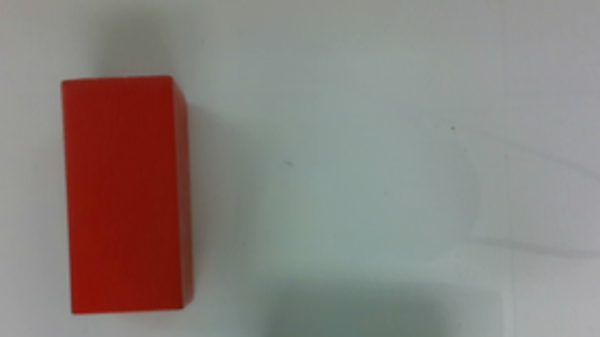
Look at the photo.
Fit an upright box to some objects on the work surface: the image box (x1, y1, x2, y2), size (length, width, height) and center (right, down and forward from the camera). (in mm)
- red rectangular block: [63, 76, 192, 313]; [58, 29, 29]; [-45, 8, 179] mm

